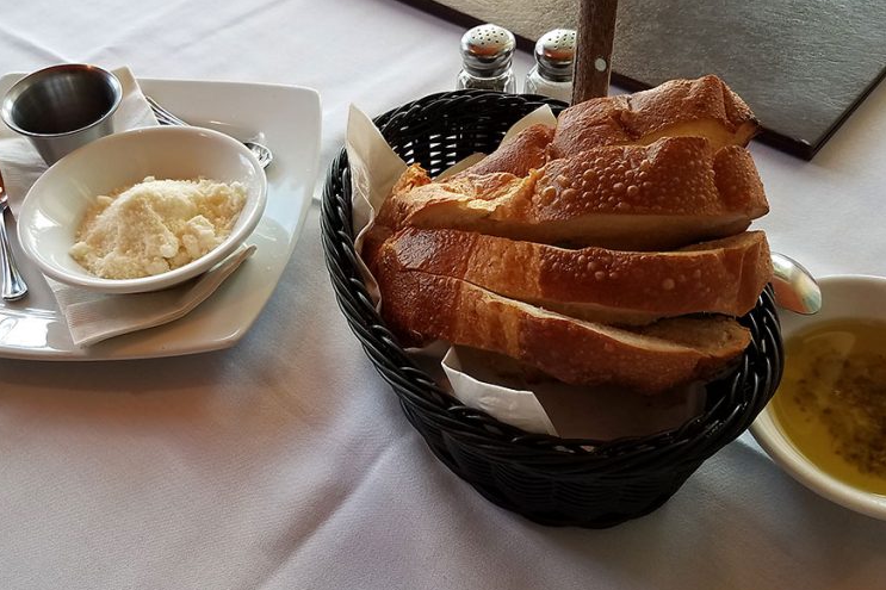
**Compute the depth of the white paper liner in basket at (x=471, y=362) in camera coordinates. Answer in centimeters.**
About 44.2 centimeters from the camera.

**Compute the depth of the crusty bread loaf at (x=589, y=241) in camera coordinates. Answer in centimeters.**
About 45.0 centimeters from the camera.

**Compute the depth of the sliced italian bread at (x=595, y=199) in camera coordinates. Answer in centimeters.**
About 43.3 centimeters from the camera.

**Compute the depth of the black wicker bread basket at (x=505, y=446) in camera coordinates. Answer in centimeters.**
About 39.2 centimeters from the camera.

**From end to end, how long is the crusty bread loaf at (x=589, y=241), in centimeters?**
Maybe 14.1 centimeters.

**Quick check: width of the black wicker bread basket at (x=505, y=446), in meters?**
About 0.164 meters across.

